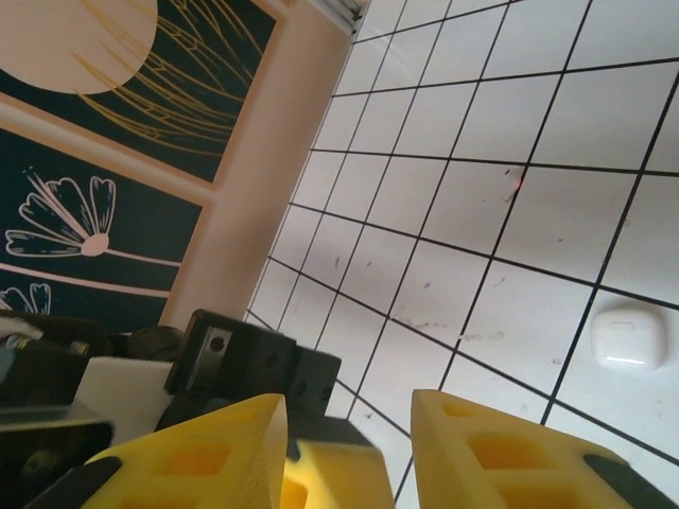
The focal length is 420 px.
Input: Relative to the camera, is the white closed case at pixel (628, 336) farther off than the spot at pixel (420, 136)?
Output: No.
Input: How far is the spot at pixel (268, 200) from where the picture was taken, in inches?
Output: 31.0 inches.
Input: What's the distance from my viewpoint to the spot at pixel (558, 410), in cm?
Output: 33.5 centimetres.
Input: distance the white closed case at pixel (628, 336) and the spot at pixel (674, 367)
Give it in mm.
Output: 32 millimetres.
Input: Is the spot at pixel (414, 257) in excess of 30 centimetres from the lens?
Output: Yes.
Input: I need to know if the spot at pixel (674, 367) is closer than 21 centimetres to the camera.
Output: No.
